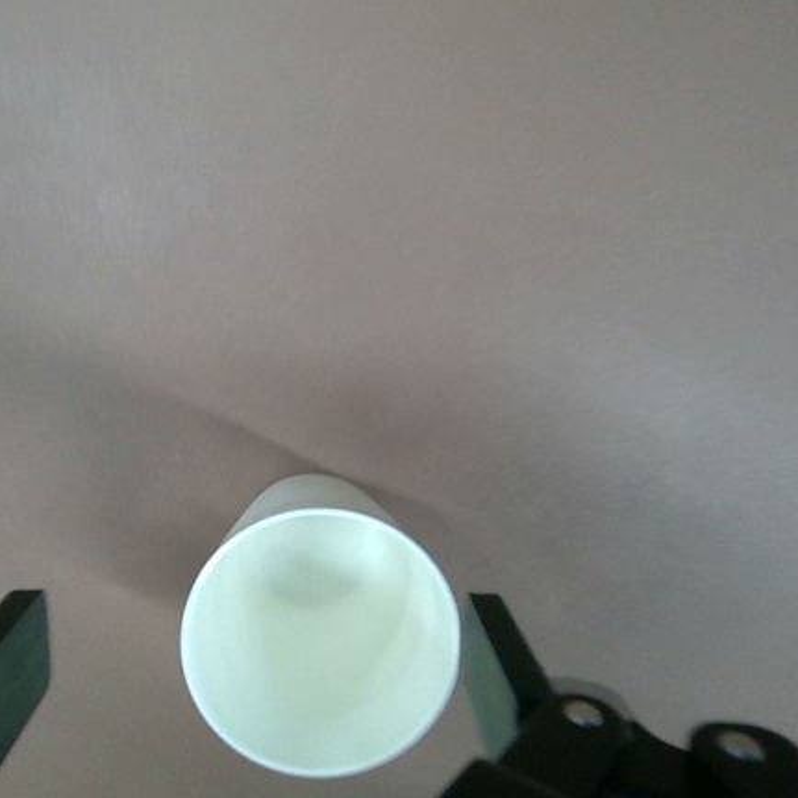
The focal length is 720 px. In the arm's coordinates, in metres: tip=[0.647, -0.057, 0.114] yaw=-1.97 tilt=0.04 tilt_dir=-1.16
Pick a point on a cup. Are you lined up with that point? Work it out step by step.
Cup: at (291, 700)
Spot straight below the gripper: (265, 506)
Error right in the picture: about 0.008 m
Error up in the picture: about -0.047 m
Picture right, in the arm's axes = (cos(yaw), sin(yaw)) = (cos(-1.97), sin(-1.97)) = (-0.389, -0.921)
Picture up, in the arm's axes = (-sin(yaw), cos(yaw)) = (0.921, -0.389)
Move = error right * picture right + error up * picture up = 0.008 * (-0.389, -0.921) + (-0.047) * (0.921, -0.389) = (-0.046, 0.011) m
Target = tip + move = (0.647, -0.057) + (-0.046, 0.011) = (0.601, -0.046) m
Distance to move = sqrt((-0.046)^2 + 0.011^2) = 0.047 m
Lined up (within 0.02 m)? 0.047 >= 0.02, so no
